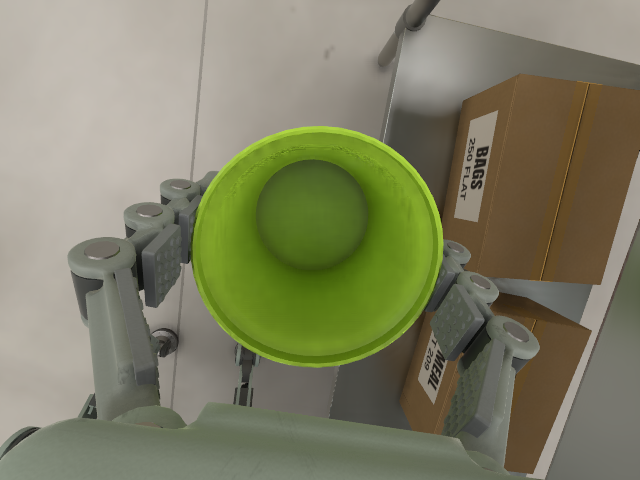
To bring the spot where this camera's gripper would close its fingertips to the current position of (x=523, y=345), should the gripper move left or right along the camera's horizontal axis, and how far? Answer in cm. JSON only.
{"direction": "right", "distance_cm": 6.1}

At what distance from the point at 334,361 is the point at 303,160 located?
12.1cm

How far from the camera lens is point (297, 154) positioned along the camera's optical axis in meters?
0.149

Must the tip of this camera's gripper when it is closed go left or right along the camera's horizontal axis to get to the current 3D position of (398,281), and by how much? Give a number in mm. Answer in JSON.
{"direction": "right", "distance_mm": 38}

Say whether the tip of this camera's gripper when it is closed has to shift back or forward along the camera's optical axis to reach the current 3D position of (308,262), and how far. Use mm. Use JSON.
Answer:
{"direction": "forward", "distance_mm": 60}

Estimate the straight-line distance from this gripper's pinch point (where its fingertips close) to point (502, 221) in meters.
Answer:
0.531

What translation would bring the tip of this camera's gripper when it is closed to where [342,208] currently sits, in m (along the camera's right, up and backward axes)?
(0.015, 0.012, -0.051)

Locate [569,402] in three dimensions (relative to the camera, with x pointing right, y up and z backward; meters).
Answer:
(0.980, -0.638, -1.182)

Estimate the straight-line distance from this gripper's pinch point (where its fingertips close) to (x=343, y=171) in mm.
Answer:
59

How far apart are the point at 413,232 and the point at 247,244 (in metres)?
0.093

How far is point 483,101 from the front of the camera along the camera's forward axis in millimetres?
604

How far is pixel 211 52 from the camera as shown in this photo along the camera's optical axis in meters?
0.849

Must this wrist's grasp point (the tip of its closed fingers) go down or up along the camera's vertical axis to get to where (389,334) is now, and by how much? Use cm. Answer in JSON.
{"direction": "down", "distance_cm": 5.0}

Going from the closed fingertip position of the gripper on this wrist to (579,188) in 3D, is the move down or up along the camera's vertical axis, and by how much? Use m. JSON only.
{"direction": "up", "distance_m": 0.086}

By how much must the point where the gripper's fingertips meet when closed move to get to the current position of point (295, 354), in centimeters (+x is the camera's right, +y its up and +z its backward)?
(-1.1, -6.0, 1.6)

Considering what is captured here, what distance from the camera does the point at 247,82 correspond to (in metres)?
0.871

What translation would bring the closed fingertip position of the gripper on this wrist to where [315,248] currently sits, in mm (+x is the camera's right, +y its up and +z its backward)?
(-3, -15, -57)

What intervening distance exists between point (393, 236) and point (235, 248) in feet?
0.270

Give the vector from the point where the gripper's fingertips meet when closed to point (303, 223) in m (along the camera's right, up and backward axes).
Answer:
(-0.011, 0.002, -0.052)

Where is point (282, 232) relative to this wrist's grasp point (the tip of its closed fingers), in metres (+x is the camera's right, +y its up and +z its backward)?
(-0.025, -0.004, -0.053)
